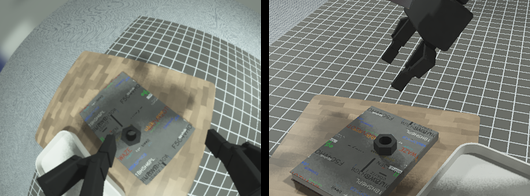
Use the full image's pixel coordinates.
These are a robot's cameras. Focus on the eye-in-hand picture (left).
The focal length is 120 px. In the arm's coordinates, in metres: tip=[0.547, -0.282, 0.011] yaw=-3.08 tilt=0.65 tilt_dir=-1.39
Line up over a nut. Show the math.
Nut: pixel (125, 135)
Going straight down, the gripper lands at: (158, 144)
Gap right in the picture ≈ -0.057 m
Gap up in the picture ≈ 0.018 m
Picture right, in the arm's axes = (cos(yaw), sin(yaw)) = (cos(-3.08), sin(-3.08)) = (-0.998, -0.062)
Picture up, in the arm's axes = (-sin(yaw), cos(yaw)) = (0.062, -0.998)
Move = gap right * picture right + gap up * picture up = -0.057 * (-0.998, -0.062) + 0.018 * (0.062, -0.998) = (0.058, -0.014) m
Target = tip + move = (0.547, -0.282) + (0.058, -0.014) = (0.605, -0.296) m
Distance to move = sqrt(0.058^2 + (-0.014)^2) = 0.060 m
Lined up before the move (within 0.02 m)? 0.060 >= 0.02, so no
